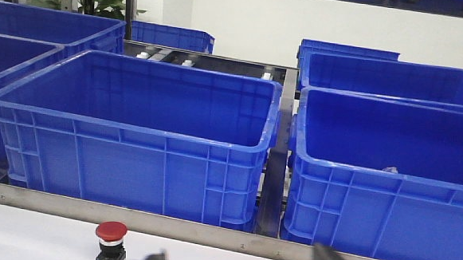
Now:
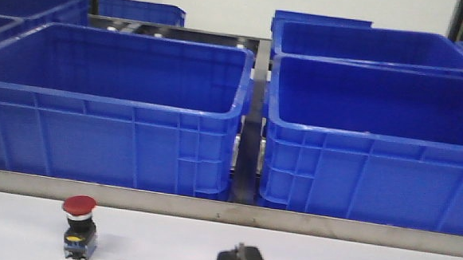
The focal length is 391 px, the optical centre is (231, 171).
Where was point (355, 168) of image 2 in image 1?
[382, 207]
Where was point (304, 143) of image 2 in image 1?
[331, 180]
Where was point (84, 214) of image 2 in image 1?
[116, 240]
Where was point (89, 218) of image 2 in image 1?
[120, 244]
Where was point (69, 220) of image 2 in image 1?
[101, 245]
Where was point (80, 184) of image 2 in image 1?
[111, 208]
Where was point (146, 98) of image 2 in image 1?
[175, 124]
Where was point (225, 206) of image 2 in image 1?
[250, 238]
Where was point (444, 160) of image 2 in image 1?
out of view
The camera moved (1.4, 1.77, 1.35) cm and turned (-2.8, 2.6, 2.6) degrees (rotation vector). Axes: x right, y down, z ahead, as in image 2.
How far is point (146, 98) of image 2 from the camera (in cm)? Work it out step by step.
Same point in image 1: (175, 124)
Lens distortion: small
With the camera's turn undone = (175, 124) rotated by (2.8, -2.6, -2.6) degrees = (154, 107)
Disparity in y = 107 - 98 = 9 px, too small to triangulate
Depth ≈ 85.6 cm
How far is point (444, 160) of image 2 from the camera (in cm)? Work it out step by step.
Same point in image 1: out of view, so can't triangulate
Depth ≈ 52.4 cm
